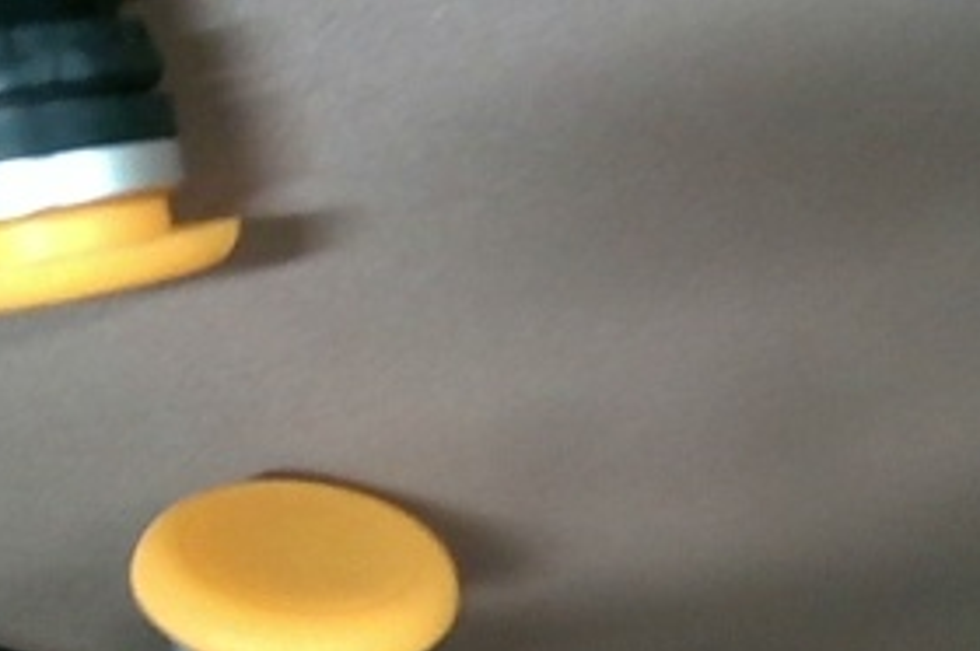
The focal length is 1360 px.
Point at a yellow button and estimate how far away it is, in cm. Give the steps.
Position in the image: (292, 582)
Opposite edges: (134, 584), (456, 584)
Size in pixels = 456 - 134 = 322 px
Actual size ≈ 3.7 cm
Distance = focal length * actual size / size in pixels = 1360 * 3.7 / 322 = 15.6 cm
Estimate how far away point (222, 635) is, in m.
0.150
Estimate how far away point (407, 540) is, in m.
0.165
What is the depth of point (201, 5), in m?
0.170
